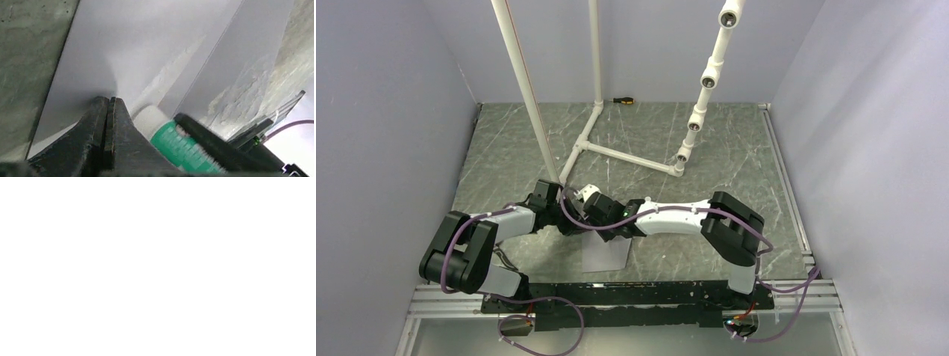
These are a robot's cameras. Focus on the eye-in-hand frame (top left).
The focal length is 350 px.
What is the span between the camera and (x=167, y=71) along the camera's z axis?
177 millimetres

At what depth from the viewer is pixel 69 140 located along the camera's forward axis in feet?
0.309

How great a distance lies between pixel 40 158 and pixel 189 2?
3.64 inches

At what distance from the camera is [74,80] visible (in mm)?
125

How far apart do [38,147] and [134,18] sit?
6.5 cm

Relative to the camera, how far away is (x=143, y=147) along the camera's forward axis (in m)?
0.091

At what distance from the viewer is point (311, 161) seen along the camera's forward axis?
2.659 feet

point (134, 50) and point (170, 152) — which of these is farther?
point (170, 152)

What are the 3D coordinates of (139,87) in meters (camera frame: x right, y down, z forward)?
(-0.008, -0.001, 0.166)

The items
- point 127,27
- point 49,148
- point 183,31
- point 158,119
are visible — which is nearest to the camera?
point 49,148

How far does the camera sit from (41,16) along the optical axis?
0.093 metres

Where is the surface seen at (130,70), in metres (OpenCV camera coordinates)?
(-0.011, -0.008, 0.150)

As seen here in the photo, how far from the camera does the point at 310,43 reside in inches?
16.90

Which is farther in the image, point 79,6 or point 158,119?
point 158,119

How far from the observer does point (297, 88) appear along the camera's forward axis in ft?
2.114

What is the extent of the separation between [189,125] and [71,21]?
9.7 centimetres

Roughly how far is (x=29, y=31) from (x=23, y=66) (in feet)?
0.043

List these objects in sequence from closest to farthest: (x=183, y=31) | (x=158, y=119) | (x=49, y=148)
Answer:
1. (x=49, y=148)
2. (x=183, y=31)
3. (x=158, y=119)

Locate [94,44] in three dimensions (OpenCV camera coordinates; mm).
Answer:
(-22, -15, 119)

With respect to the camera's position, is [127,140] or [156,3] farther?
[156,3]

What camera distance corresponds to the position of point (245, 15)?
7.94 inches

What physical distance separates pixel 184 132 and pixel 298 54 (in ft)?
0.972

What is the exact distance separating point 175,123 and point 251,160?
1.57 inches
